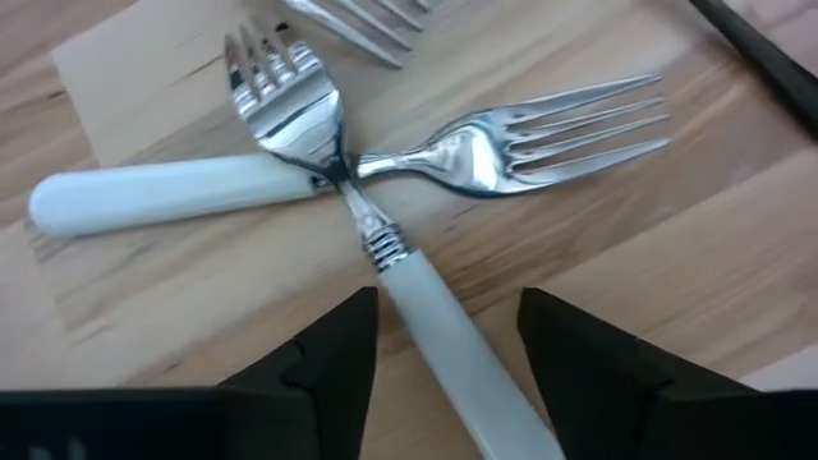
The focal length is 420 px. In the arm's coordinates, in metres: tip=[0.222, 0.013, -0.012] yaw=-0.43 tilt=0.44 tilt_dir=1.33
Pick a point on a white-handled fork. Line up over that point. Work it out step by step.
White-handled fork: at (422, 300)
Going straight down, the gripper lands at: (451, 306)
Error right in the image ≈ -0.008 m
Error up in the image ≈ 0.002 m
Image right, in the arm's axes = (cos(yaw), sin(yaw)) = (cos(-0.43), sin(-0.43)) = (0.909, -0.417)
Image up, in the arm's axes = (-sin(yaw), cos(yaw)) = (0.417, 0.909)
Move = error right × image right + error up × image up = -0.008 × (0.909, -0.417) + 0.002 × (0.417, 0.909) = (-0.006, 0.005) m
New position = tip + move = (0.222, 0.013) + (-0.006, 0.005) = (0.216, 0.018) m
Length of the move = √((-0.006)² + 0.005²) = 0.008 m
Lined up before moving (within 0.02 m)? 0.008 < 0.02, so yes
